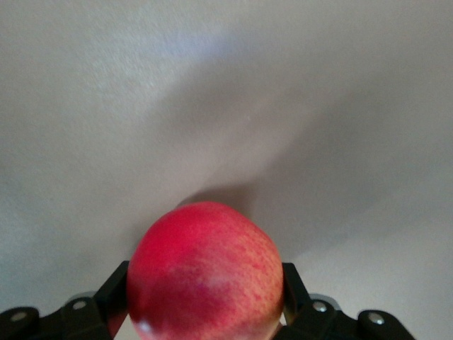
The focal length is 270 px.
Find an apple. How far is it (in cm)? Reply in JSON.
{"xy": [205, 272], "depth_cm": 11.4}
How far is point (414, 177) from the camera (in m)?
0.167
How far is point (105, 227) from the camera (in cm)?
17.0
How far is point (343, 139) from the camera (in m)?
0.159
